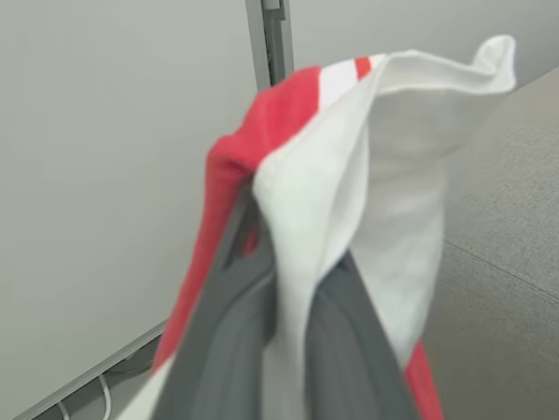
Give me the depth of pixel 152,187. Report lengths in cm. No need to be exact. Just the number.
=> 71
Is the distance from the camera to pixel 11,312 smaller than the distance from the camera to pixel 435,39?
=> Yes
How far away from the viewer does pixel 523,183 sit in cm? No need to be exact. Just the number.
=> 52
